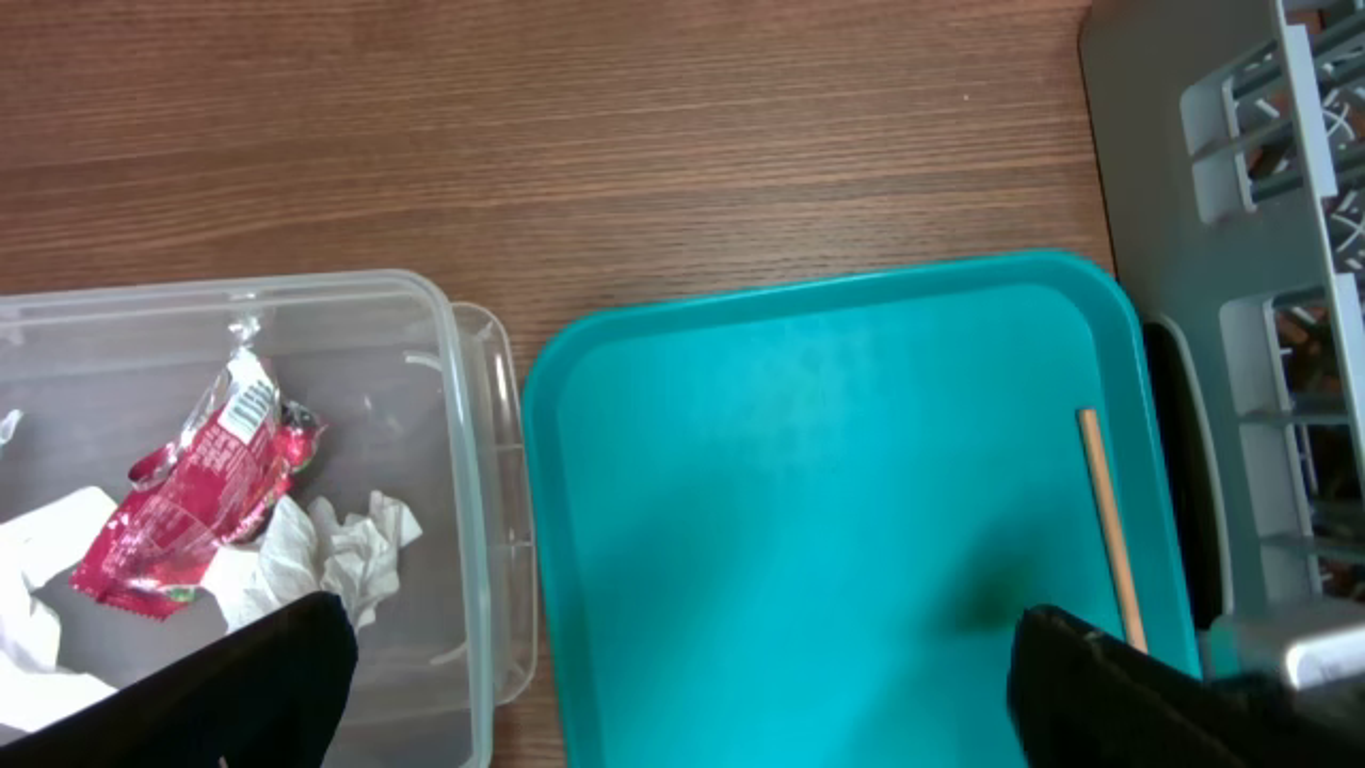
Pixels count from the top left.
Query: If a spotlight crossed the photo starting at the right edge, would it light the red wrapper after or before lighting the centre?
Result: after
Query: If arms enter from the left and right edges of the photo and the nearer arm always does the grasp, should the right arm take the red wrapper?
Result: no
